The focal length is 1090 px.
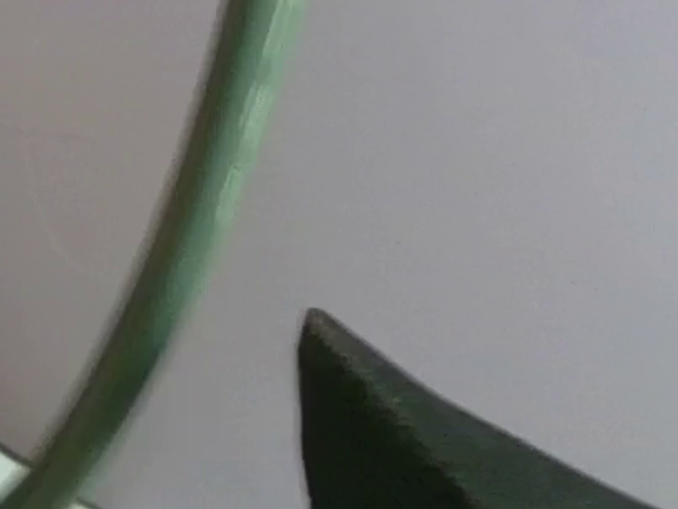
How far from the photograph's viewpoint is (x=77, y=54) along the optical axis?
0.827 metres

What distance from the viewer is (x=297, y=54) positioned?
2.727 ft

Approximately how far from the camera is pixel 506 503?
3.54 inches

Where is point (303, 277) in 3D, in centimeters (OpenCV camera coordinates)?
(-3.1, 1.7, 85.6)

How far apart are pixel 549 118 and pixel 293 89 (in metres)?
0.185

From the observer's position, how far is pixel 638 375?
0.870 m

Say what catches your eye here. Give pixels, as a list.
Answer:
- bare green hanger (230, 77)

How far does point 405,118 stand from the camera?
84.0cm

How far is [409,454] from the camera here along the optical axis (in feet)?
0.334

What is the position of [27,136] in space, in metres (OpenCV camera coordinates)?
(-0.248, -0.093, 0.836)

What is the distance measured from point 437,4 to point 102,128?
0.880ft

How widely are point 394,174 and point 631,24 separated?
0.196m

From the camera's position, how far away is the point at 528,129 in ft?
2.765

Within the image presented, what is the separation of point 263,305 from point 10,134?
24.2 cm

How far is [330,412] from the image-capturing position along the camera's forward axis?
13.0cm
